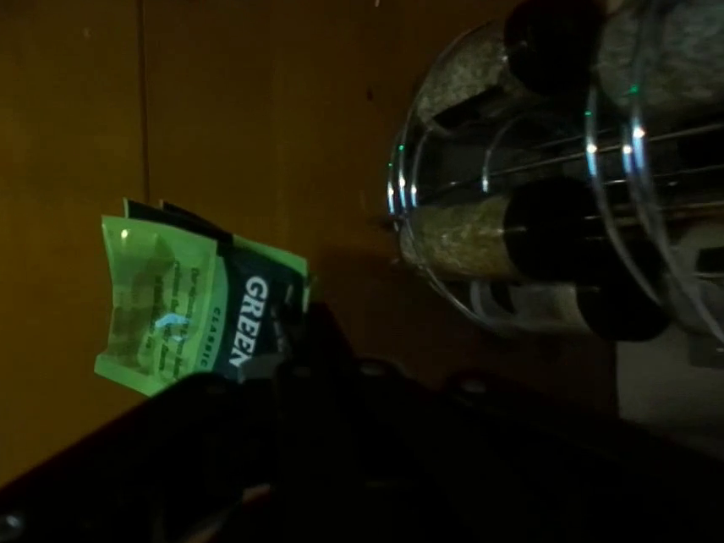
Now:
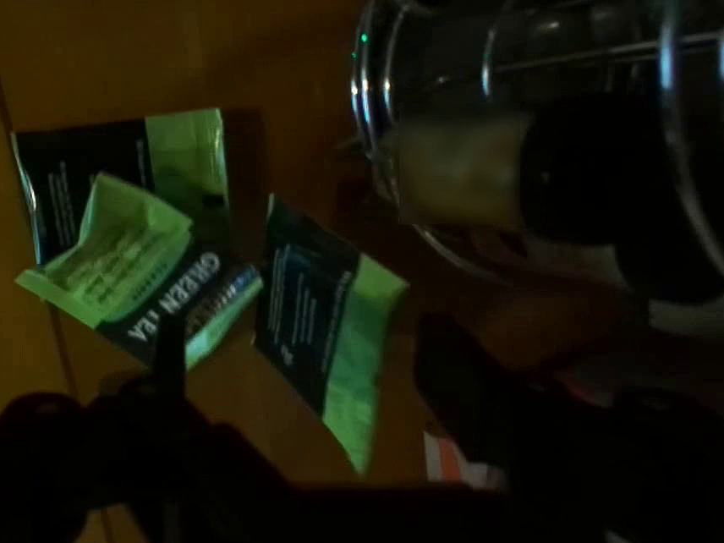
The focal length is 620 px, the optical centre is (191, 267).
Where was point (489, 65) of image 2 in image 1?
[487, 170]
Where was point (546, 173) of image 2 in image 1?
[524, 225]
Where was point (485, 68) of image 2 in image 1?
[484, 172]
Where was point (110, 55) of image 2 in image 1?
[222, 130]
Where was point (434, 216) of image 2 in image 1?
[444, 270]
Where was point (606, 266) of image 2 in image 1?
[570, 307]
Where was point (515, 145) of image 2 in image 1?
[503, 208]
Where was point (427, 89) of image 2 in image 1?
[442, 189]
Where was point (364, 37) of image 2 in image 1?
[401, 147]
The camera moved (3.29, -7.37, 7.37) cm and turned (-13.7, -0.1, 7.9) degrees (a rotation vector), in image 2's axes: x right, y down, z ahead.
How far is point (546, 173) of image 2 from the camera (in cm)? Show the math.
Match in image 1: (524, 225)
Lens distortion: small
Without the rotation = (524, 225) rotated by (13.7, 0.1, -7.9) degrees = (524, 22)
Shift in y = 22 - 173 = -151 px
Pixels from centre = 22 - 267 = -245 px
Depth = (focal length × move down - pixels from centre × move ahead) / shift = (620 × (-7.37) - (-245) × 7.37) / (-151) = (-4569.4 - (-1805.65)) / (-151) = -2763.75 / (-151) = 18.3 cm
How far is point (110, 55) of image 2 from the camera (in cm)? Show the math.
Match in image 1: (222, 130)
Lens distortion: small
Without the rotation = (222, 130) rotated by (13.7, 0.1, -7.9) degrees = (194, -41)
Shift in y = -41 - 55 = -96 px
Pixels from centre = -41 - 267 = -308 px
Depth = (focal length × move down - pixels from centre × move ahead) / shift = (620 × (-7.37) - (-308) × 7.37) / (-96) = (-4569.4 - (-2269.96)) / (-96) = -2299.44 / (-96) = 24.0 cm
